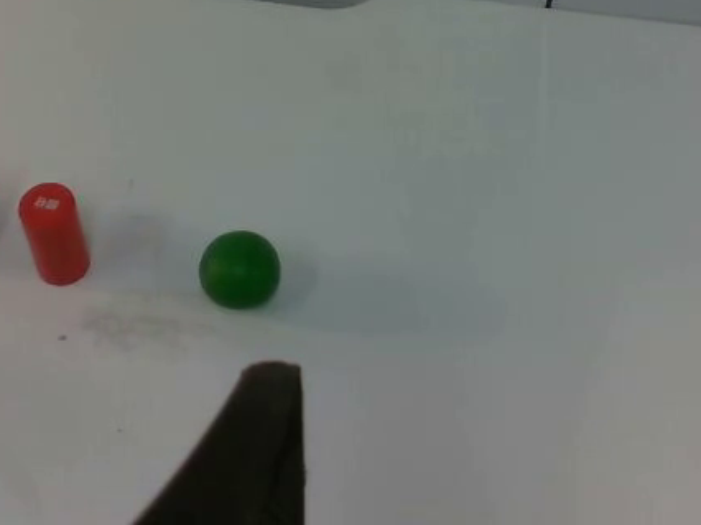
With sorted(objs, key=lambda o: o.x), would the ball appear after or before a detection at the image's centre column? before
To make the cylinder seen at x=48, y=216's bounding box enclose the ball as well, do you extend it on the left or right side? right
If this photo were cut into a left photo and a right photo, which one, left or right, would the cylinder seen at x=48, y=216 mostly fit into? left
